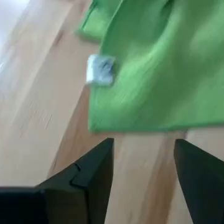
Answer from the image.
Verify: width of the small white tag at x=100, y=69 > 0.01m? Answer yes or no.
yes
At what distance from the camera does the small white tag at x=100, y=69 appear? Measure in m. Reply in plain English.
The small white tag at x=100, y=69 is at a depth of 0.16m.
